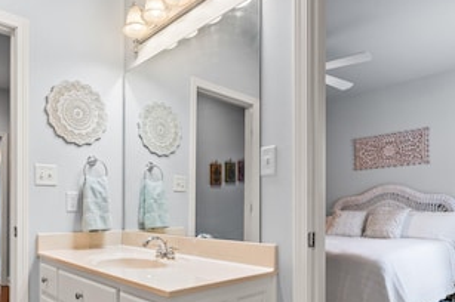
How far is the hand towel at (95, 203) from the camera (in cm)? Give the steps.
Edge pixels: (95, 176), (95, 231)
Real size ≈ 34.4 cm
Apparent size = 231 - 176 = 55 px
Focal length ≈ 350 px
Depth = focal length * real size / apparent size = 350 * 34.4 / 55 = 218.9 cm
